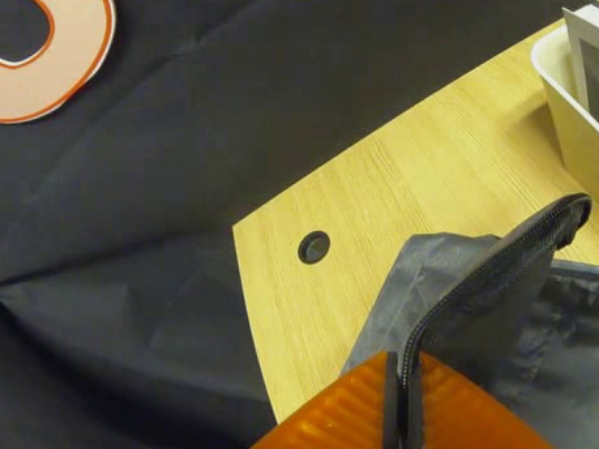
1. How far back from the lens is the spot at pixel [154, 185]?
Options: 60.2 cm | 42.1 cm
60.2 cm
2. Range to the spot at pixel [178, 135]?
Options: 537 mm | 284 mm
537 mm
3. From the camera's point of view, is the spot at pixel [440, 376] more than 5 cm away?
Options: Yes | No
Yes
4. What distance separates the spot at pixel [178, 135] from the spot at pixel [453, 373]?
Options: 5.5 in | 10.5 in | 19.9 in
19.9 in
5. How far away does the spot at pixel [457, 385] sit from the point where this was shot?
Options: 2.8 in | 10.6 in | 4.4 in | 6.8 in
4.4 in
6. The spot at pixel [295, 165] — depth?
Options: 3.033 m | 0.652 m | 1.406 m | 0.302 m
0.652 m
